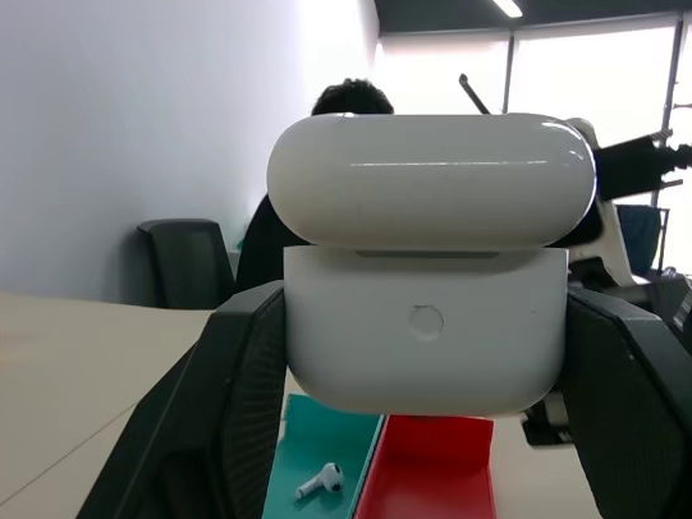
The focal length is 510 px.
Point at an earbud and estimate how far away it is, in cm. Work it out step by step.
Position in the image: (330, 477)
Endpoints: (303, 483), (342, 475)
Span in pixels = √((342 − 303)² + (483 − 475)²) = 40 px
True span ≈ 2.5 cm
Distance from the camera = focal length × true span / span in pixels = 510 × 2.5 / 40 = 31.9 cm
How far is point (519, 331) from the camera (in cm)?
8.4
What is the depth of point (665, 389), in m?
0.06
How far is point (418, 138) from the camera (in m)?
0.08
